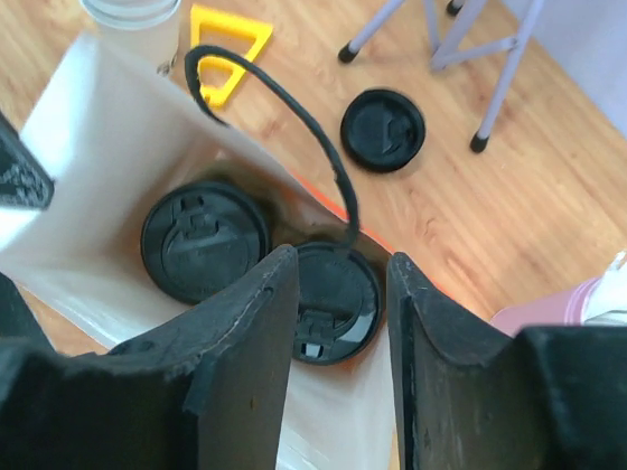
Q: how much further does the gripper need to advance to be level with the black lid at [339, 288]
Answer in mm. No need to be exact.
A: Around 83 millimetres.
